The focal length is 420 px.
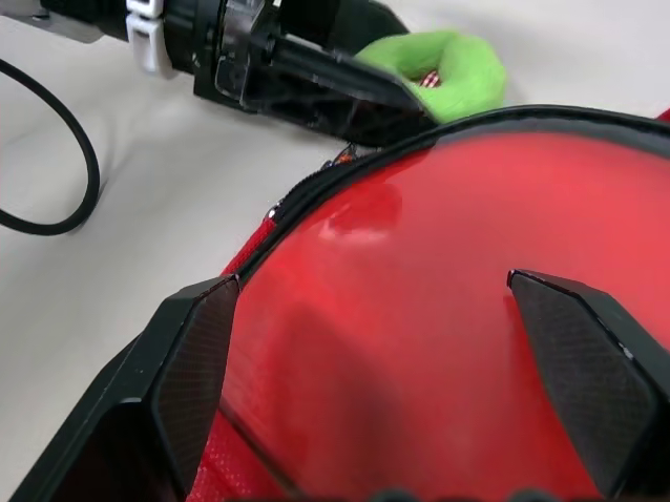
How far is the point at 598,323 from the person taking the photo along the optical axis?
0.07 m

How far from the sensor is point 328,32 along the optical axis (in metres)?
0.19

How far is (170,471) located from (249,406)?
0.04 m

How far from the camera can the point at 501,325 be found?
0.345ft

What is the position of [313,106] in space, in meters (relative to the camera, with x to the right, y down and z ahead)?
(-0.008, -0.056, 0.161)

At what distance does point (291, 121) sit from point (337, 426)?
0.394 ft

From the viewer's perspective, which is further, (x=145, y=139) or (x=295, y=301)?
(x=145, y=139)

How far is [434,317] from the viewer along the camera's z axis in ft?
0.37

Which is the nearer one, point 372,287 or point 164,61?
point 372,287

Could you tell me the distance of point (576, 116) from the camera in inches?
5.51

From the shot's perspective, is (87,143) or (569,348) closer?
(569,348)

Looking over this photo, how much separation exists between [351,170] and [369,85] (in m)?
0.04

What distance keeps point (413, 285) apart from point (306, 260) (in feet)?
0.11

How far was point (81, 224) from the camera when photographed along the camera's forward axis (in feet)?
0.63

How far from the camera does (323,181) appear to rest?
5.69 inches

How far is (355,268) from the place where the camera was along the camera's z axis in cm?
12.6

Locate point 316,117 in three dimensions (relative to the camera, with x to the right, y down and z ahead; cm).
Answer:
(-0.7, -5.3, 16.5)

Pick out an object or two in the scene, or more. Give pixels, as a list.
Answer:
- paddle [461,305]
